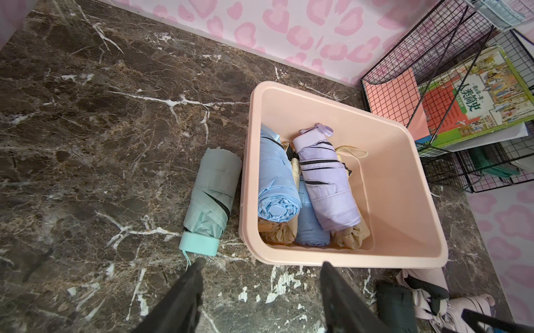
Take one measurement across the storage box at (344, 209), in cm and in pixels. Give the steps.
True span ≈ 21.9 cm
Edges: (341, 266), (351, 107)
Span in the image = sqrt((351 - 341)^2 + (266 - 107)^2) = 159 px
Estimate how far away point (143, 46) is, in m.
0.385
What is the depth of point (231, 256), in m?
0.301
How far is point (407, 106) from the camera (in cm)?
51.7
